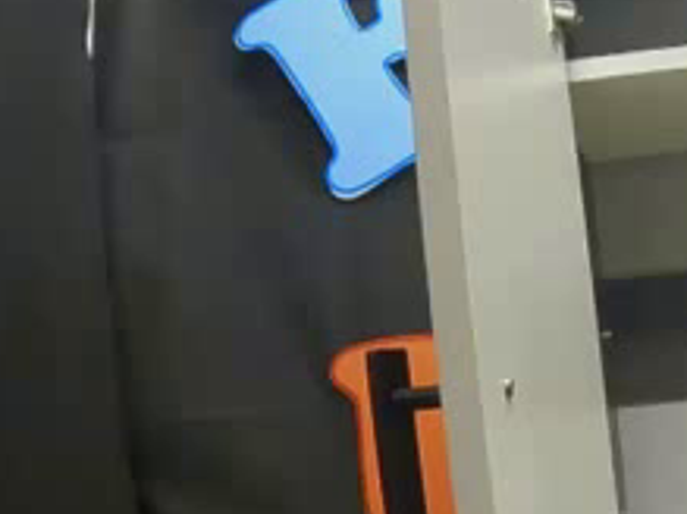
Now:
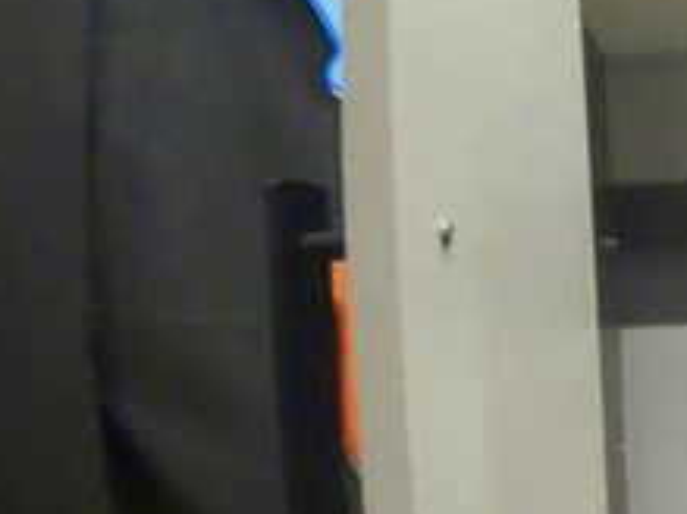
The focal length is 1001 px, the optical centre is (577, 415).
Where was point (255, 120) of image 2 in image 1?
[262, 222]
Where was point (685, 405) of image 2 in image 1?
[681, 473]
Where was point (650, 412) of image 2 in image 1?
[651, 481]
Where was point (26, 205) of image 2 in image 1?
[54, 306]
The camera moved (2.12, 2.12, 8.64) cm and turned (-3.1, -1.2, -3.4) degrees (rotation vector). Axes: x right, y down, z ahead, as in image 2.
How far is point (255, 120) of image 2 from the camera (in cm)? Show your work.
In image 1: (262, 222)
Lens distortion: too large to triangulate
Depth ≈ 92.0 cm
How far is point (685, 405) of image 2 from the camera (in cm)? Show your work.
In image 1: (681, 473)
Lens distortion: too large to triangulate
Depth ≈ 65.6 cm
